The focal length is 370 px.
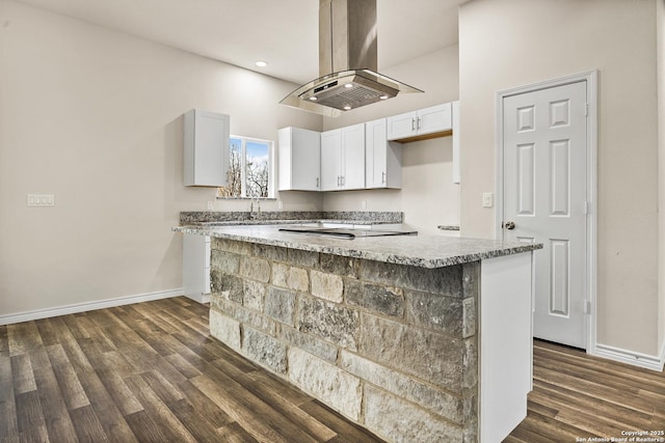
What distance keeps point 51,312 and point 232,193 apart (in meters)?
2.37

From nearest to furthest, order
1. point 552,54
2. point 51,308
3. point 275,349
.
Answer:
1. point 275,349
2. point 552,54
3. point 51,308

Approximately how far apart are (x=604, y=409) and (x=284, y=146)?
4.53 meters

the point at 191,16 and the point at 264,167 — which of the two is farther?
the point at 264,167

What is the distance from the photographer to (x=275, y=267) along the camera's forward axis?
7.52ft

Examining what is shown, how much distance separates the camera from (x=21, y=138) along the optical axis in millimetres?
3471

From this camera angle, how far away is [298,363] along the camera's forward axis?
2.13 meters

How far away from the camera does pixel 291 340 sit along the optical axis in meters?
2.18

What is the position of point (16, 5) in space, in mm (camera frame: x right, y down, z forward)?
(-2919, -1994, 3455)

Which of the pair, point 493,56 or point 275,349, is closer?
point 275,349

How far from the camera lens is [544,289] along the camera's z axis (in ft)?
9.72

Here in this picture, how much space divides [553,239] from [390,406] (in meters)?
2.05

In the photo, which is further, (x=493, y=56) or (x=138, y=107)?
(x=138, y=107)

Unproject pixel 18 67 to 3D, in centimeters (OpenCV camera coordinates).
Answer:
(-290, -142, 346)

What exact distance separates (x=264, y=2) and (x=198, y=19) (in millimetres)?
774

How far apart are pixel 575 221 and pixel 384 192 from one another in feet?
8.58

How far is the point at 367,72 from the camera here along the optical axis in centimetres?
232

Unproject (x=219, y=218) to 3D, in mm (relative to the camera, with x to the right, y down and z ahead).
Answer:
(-1464, -40, 4863)

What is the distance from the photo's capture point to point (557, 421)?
1.80m

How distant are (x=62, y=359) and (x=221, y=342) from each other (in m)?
1.05

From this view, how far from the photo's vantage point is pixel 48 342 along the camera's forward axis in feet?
9.52

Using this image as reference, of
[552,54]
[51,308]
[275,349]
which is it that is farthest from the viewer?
[51,308]

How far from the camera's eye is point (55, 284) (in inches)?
145
